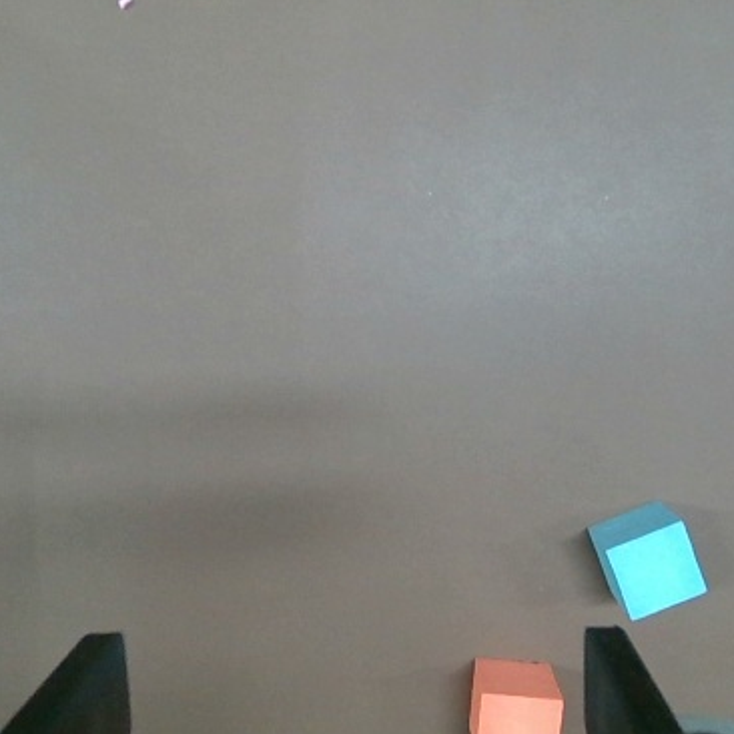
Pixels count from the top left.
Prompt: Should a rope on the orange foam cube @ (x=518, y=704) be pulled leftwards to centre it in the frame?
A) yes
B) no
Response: A

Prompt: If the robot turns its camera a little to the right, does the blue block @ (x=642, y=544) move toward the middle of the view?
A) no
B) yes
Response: B

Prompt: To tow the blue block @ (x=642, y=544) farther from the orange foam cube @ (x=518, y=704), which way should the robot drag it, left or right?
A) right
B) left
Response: A

